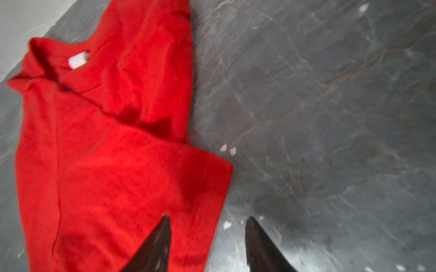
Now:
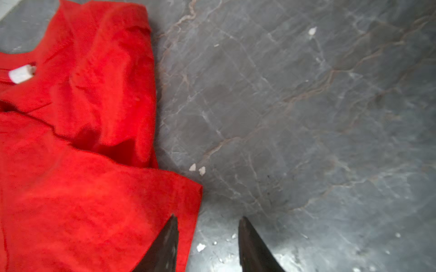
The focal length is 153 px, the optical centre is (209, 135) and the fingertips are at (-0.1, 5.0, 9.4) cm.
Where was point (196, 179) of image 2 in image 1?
[227, 159]
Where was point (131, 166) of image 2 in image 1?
[168, 140]
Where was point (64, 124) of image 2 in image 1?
[110, 103]
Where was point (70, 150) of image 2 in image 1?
[116, 124]
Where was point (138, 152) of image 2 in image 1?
[174, 129]
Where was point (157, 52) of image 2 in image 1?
[195, 37]
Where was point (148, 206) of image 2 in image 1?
[181, 179]
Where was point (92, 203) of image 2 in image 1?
[131, 173]
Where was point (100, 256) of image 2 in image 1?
[136, 221]
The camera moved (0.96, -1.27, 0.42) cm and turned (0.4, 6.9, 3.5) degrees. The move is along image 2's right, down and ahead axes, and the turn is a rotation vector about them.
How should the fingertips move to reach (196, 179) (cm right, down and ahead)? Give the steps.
Same point in image 1: (227, 159)
Lens distortion: small
With the camera's turn undone = (227, 159) rotated by (-0.4, -6.9, -3.5) degrees = (210, 159)
Parallax in y = 159 − 179 = -20 px
Pixels from centre = 159 − 135 = 24 px
Depth = (focal length × move down − pixels from centre × move ahead) ÷ parallax = (153 × (-1.27) − 24 × 0.42) ÷ (-20) = (-194.31 − 10.08) ÷ (-20) = -204.39 ÷ (-20) = 10.2 cm
Right of the camera = (x − centre x) × depth ÷ focal length = (196 − 209) × 10.2 ÷ 153 = -0.9 cm
Down from the camera = (y − centre y) × depth ÷ focal length = (179 − 135) × 10.2 ÷ 153 = 2.9 cm
Offset = (right, down, depth) − fingertips = (-0.9, 2.9, 10.2) − (-0.1, 5.0, 9.4) = (-0.8, -2.1, 0.8) cm
Would closing now pinch that exact spot? no
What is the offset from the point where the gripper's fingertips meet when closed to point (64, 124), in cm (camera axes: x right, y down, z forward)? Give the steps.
Same point in image 1: (110, 103)
Lens distortion: small, but non-square pixels can throw off triangulation
Depth ≈ 12.3 cm
Right of the camera = (x − centre x) × depth ÷ focal length = (64 − 209) × 12.3 ÷ 153 = -11.7 cm
Down from the camera = (y − centre y) × depth ÷ focal length = (124 − 135) × 12.3 ÷ 153 = -0.9 cm
Offset = (right, down, depth) − fingertips = (-11.7, -0.9, 12.3) − (-0.1, 5.0, 9.4) = (-11.6, -5.9, 2.9) cm
Would closing now pinch that exact spot? no
